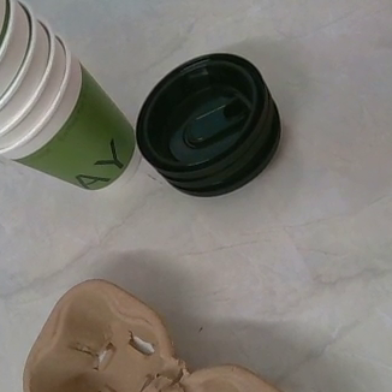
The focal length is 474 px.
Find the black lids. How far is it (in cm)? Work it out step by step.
Position in the image: (207, 123)
Endpoints: (161, 175), (261, 76)
Span in pixels = √((261 - 161)² + (175 - 76)²) = 141 px
Physical span ≈ 8.6 cm
Depth = focal length · physical span / span in pixels = 474 · 8.6 / 141 = 28.9 cm
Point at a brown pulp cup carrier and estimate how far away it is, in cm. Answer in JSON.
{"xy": [98, 361], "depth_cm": 34.6}
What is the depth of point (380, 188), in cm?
28.2
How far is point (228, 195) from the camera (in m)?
0.33
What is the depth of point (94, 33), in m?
0.46
